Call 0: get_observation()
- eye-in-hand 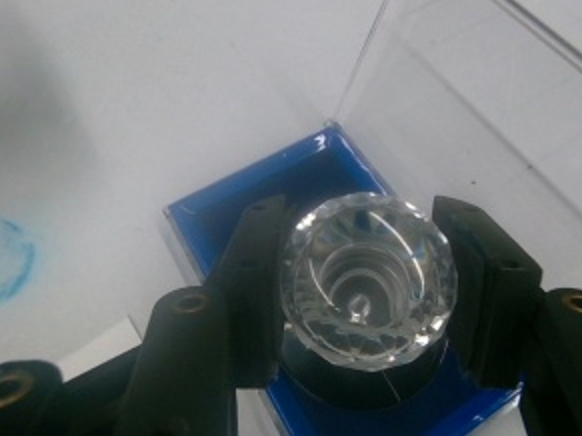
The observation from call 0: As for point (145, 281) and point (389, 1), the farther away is point (389, 1).
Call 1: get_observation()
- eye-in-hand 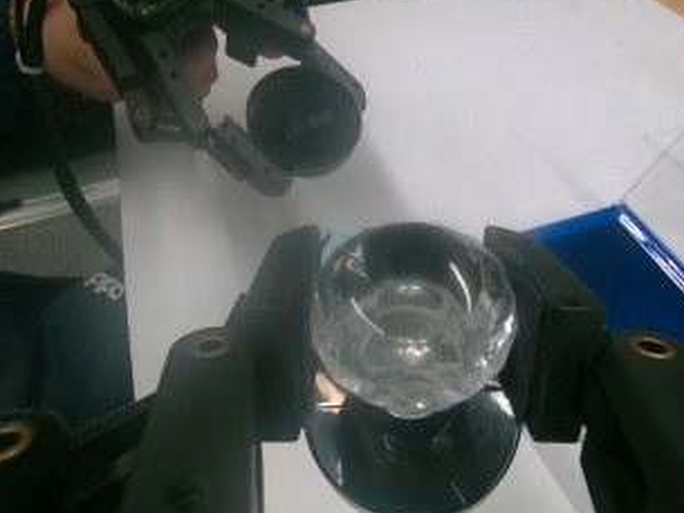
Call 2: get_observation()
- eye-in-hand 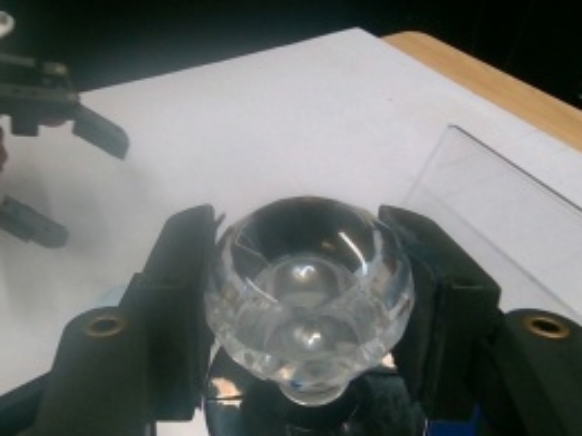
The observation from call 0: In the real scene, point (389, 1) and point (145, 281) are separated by 215 mm, point to point.
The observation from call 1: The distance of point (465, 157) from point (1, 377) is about 303 mm.
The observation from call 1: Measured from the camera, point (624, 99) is 352 mm away.
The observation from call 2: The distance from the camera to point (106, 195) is 372 mm.
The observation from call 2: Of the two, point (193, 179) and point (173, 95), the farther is point (173, 95).
